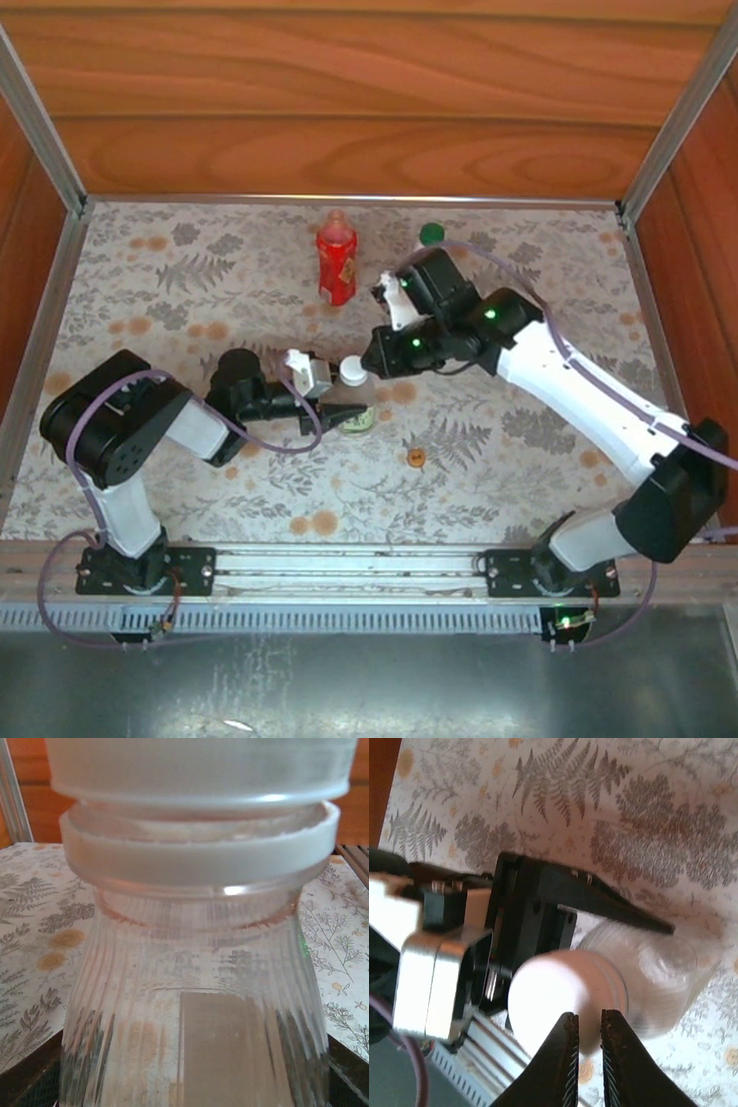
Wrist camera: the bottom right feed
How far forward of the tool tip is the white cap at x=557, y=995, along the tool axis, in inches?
0.3 inches
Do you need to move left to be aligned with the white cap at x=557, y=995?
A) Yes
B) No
A
